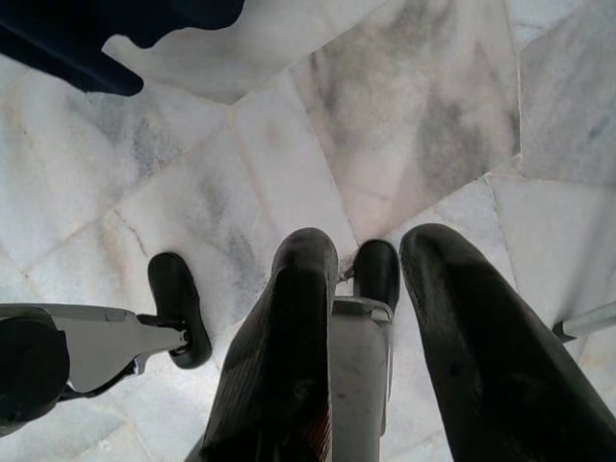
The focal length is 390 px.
Seen from the camera, the spot at pixel [351, 232] lies further off than the spot at pixel [115, 346] by about 208 mm.
The spot at pixel [224, 318] lies at roughly 645 mm from the camera.
Of the spot at pixel [496, 26] and the spot at pixel [427, 242], the one farther from the camera is the spot at pixel [496, 26].
The spot at pixel [171, 118] has a depth from the camera of 631 mm.
